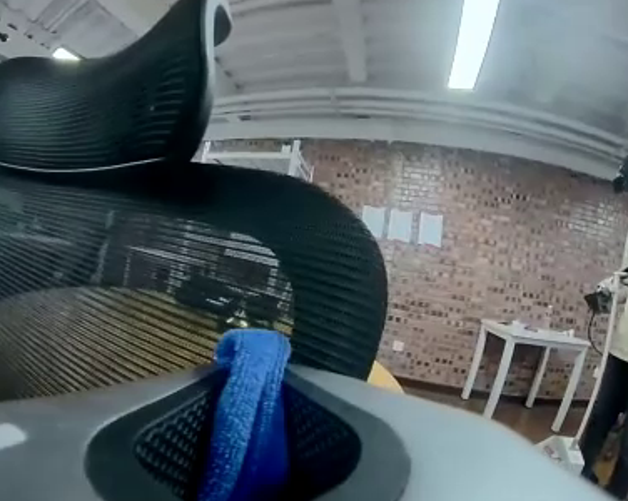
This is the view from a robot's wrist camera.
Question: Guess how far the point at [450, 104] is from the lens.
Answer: 2.10 metres

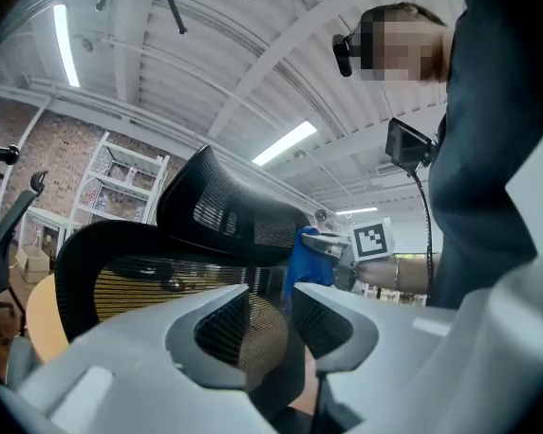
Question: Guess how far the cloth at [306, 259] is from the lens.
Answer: 0.32 metres

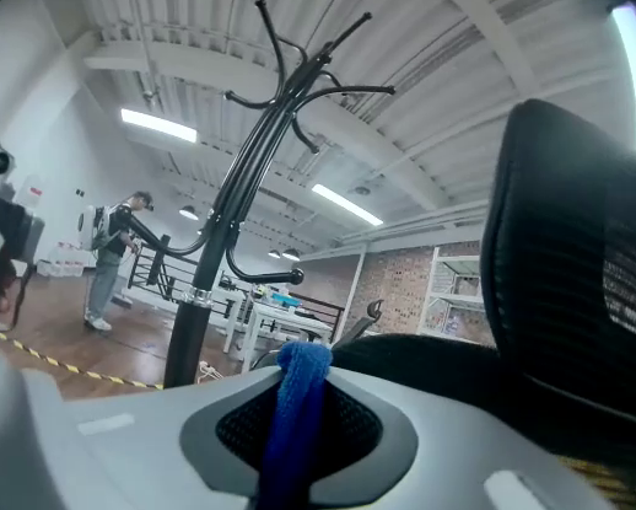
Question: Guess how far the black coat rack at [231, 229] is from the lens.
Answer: 0.26 metres

